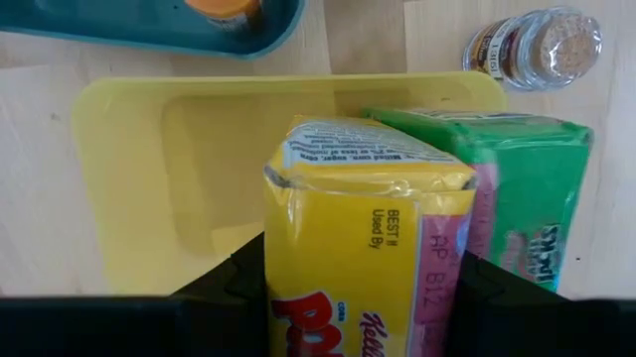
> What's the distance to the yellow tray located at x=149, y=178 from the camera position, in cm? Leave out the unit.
20.3
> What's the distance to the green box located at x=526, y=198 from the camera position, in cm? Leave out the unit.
9.2
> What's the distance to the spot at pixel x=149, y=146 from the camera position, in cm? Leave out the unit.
19.8
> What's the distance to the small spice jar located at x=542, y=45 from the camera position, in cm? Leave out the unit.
14.9
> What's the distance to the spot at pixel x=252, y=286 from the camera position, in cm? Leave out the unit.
6.3
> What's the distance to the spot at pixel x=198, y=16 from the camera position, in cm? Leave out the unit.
17.7
